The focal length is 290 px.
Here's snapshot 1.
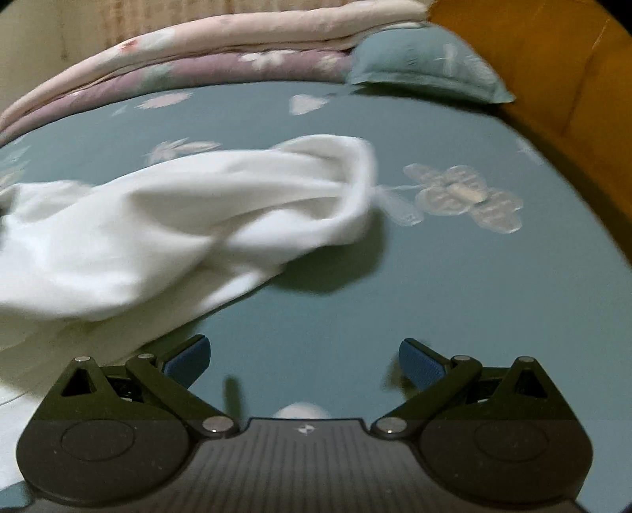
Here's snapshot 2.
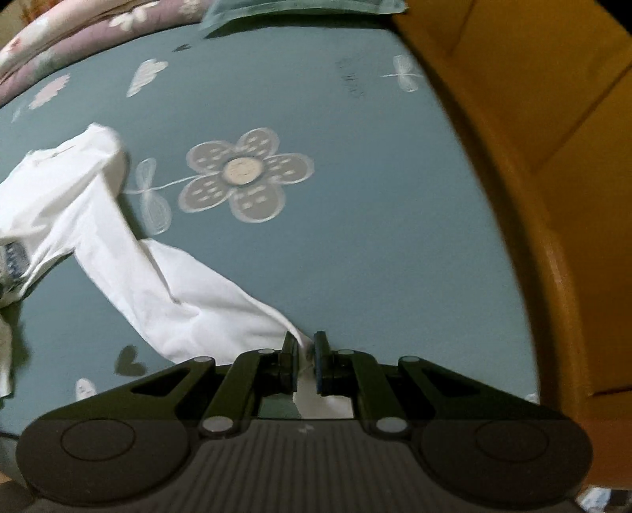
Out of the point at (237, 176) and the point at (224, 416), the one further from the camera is the point at (237, 176).
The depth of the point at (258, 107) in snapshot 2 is 37.9cm.
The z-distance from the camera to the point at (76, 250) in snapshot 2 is 29.4cm.
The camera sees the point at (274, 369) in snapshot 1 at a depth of 17.2cm.
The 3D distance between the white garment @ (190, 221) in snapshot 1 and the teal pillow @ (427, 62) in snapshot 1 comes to 69.8cm.
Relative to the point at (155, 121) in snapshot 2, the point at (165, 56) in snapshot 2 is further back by 7.3cm.
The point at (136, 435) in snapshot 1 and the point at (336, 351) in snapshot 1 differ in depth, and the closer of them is the point at (136, 435) in snapshot 1.
